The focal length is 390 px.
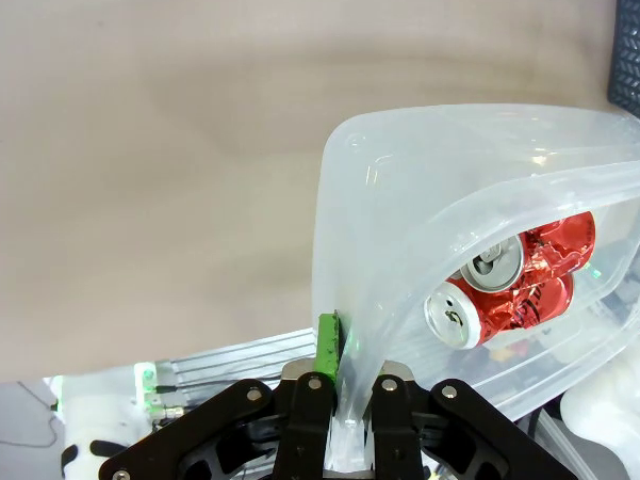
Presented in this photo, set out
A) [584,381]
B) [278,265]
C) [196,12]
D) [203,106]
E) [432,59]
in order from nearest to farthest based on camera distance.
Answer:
[196,12], [203,106], [432,59], [278,265], [584,381]

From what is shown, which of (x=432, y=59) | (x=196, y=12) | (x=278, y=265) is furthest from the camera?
(x=278, y=265)

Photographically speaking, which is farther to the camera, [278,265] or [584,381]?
[584,381]

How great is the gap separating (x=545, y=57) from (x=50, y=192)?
500 mm

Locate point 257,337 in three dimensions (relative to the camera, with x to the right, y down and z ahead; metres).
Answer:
(-0.070, 0.109, 0.418)

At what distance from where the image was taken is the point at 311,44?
0.886ft

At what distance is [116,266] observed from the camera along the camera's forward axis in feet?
1.028

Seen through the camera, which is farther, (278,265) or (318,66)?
(278,265)

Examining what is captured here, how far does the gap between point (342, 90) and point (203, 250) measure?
18.3 centimetres

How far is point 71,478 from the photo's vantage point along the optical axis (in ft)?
1.130

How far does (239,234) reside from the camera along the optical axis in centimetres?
34.0

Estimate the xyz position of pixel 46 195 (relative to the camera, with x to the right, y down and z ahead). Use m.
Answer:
(-0.222, -0.037, 0.256)

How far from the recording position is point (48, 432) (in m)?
1.610

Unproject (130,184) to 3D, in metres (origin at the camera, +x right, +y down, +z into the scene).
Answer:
(-0.151, -0.045, 0.281)

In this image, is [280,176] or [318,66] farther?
[280,176]

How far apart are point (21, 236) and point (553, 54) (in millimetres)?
562

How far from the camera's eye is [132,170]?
0.903 ft

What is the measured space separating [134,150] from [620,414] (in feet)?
2.441

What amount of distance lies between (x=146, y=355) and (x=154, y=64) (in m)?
0.296

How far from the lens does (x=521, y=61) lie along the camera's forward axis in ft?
1.102

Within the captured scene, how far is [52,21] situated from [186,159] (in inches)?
6.11

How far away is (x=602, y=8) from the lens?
324 mm

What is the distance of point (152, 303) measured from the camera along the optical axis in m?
0.347
